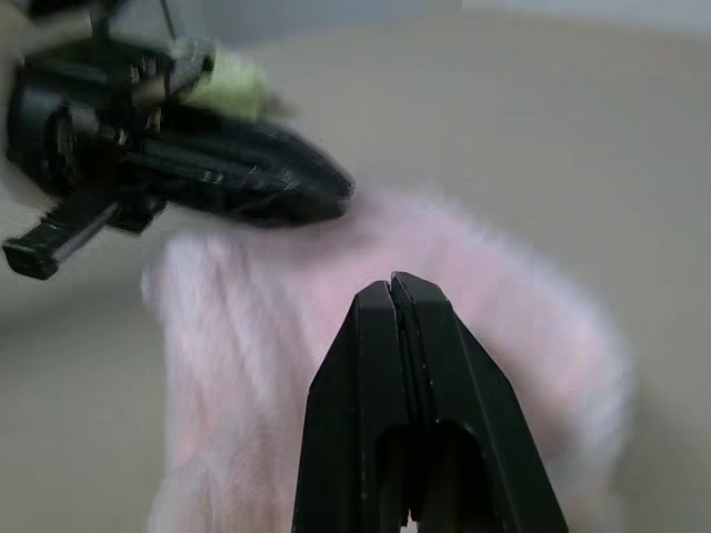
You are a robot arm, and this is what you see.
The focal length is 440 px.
Q: Determine whether point 33,242 or point 357,343 is closer to the camera.
A: point 357,343
Q: Between point 60,181 and point 163,91, what's the distance?
A: roughly 0.049 m
Q: How far does the camera sit from point 151,181?
A: roughly 0.160 m
Q: depth of point 126,202
A: roughly 0.162 m
Q: Let me know the depth of point 60,181.
A: roughly 0.157 m
Q: Is point 163,91 less than 0.08 m away from where the picture was taken? Write 1 for yes and 0 for no.
A: 0
